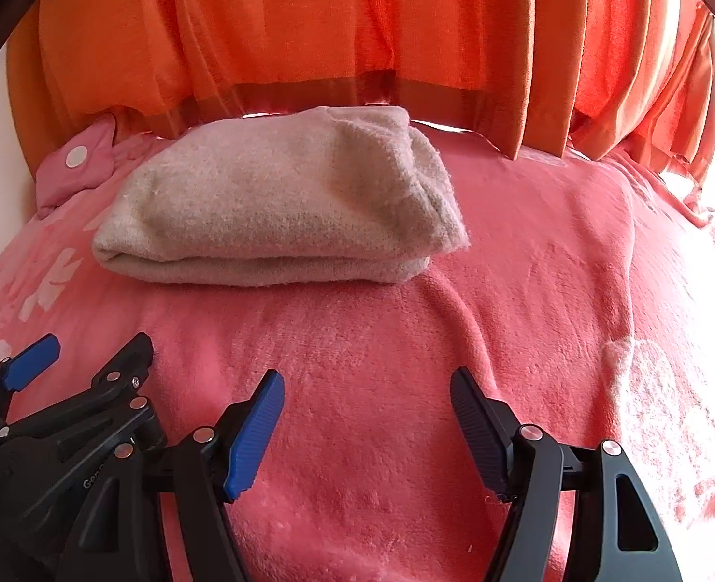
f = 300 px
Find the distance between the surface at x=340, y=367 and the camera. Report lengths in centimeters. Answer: 14.8 centimeters
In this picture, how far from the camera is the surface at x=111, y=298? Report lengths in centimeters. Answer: 17.7 centimeters
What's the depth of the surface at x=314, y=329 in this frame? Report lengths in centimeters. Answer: 16.3 centimeters
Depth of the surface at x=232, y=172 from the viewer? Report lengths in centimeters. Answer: 16.3 centimeters
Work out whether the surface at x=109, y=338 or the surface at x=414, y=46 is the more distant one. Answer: The surface at x=414, y=46
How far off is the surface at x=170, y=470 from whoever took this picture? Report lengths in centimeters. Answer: 6.1 centimeters
